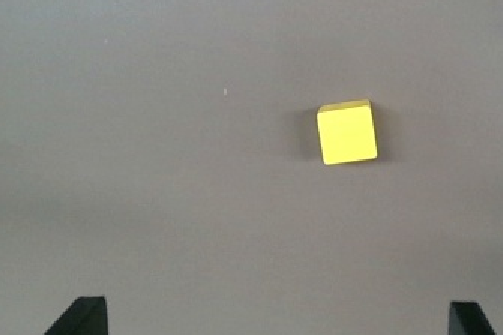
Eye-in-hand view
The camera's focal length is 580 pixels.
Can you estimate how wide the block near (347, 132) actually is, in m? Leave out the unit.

0.053

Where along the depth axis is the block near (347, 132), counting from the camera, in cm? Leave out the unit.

53.2

